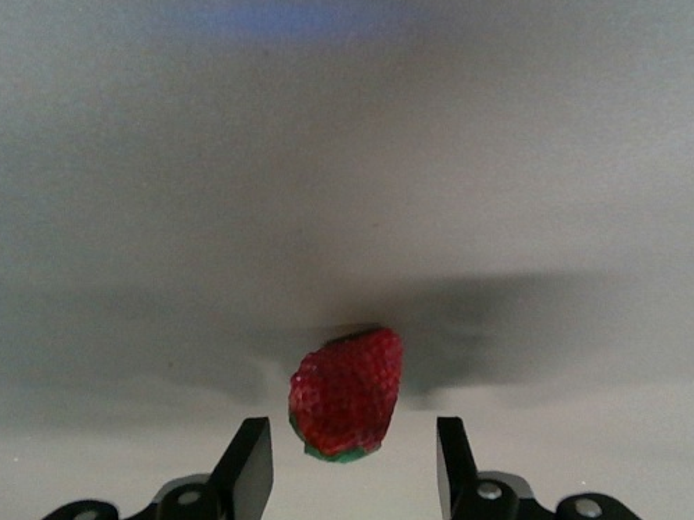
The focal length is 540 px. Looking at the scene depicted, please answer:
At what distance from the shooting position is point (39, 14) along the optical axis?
10.8 cm

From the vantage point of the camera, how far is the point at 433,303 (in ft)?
0.482

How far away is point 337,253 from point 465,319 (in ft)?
0.135

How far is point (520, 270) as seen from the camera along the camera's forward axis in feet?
0.445

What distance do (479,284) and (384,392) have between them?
39 millimetres

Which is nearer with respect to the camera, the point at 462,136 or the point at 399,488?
the point at 462,136

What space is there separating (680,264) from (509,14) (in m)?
0.078

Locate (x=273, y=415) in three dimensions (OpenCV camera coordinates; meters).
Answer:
(-0.025, 0.054, 0.190)

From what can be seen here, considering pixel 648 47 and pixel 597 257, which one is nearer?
pixel 648 47

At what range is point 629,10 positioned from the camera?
9.3 cm

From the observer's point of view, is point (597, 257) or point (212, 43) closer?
point (212, 43)

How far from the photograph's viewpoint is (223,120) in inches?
4.66

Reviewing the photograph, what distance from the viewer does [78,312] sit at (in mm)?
165

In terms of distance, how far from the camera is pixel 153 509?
12.5 centimetres

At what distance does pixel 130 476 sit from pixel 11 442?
46mm

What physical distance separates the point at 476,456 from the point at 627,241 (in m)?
0.104

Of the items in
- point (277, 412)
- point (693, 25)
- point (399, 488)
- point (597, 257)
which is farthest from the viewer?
point (399, 488)

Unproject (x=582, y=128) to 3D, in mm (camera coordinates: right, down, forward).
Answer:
(50, -28, 109)

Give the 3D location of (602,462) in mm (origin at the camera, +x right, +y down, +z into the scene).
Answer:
(92, 73, 188)

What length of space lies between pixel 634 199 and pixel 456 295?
0.165 ft

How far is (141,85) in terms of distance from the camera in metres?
0.115

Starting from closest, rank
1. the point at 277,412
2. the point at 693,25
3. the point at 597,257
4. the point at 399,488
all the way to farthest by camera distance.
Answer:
the point at 693,25 < the point at 597,257 < the point at 277,412 < the point at 399,488

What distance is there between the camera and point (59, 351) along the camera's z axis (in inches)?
7.04
